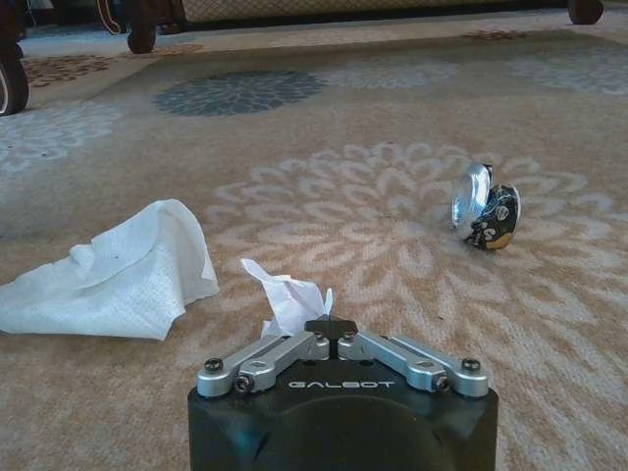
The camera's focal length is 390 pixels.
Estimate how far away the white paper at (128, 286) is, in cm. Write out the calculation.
True span ≈ 13.2 cm
Edge pixels: (45, 333), (206, 244)
Span in pixels = √((206 - 45)² + (333 - 244)²) = 184 px
Depth = focal length · true span / span in pixels = 390 · 13.2 / 184 = 28.0 cm
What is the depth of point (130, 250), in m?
0.316
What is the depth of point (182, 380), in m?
0.243
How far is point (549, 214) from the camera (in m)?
0.368
